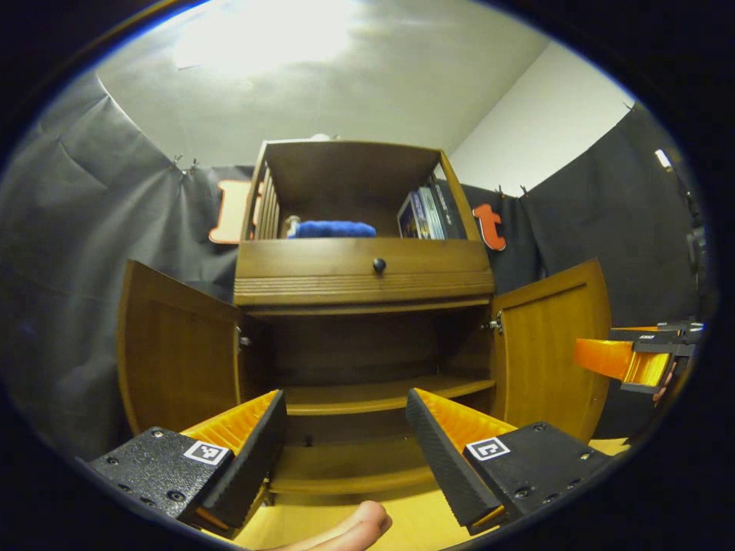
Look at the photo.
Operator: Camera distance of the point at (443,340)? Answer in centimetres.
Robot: Its depth is about 70.1cm.
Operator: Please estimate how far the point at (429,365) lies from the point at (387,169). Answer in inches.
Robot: Roughly 29.2in.
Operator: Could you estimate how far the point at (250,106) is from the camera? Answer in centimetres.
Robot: Estimated at 134.5cm.
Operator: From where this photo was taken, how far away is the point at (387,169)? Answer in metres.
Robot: 0.743m, roughly.
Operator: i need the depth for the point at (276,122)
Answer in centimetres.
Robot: Roughly 157.0cm from the viewpoint.
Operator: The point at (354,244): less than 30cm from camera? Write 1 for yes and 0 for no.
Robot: 0
